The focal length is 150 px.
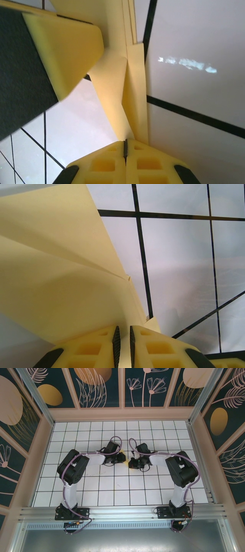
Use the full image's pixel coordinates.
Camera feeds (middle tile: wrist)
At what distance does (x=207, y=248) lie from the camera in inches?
6.09

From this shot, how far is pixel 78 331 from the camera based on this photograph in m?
0.080

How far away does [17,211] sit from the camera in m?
0.065

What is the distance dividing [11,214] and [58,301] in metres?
0.043

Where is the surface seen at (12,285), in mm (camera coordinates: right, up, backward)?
(-47, -4, -65)

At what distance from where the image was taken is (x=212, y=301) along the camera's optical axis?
16.3 cm

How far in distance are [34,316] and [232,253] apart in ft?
0.721

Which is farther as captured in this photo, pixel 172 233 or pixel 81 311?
pixel 172 233

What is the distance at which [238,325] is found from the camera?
203mm

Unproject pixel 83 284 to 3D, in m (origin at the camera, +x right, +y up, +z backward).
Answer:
(-0.021, -0.004, -0.082)

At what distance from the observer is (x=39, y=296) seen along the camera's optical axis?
7.0cm

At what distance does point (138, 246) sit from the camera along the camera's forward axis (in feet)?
0.342

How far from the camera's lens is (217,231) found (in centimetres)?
16.6

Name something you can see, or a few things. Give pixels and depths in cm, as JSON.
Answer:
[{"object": "paper", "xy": [57, 279], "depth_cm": 7.4}]

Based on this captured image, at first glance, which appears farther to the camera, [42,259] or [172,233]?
[172,233]

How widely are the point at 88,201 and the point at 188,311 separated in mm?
121

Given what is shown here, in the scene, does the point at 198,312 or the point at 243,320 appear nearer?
the point at 198,312

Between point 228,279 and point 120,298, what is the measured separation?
15.8 cm
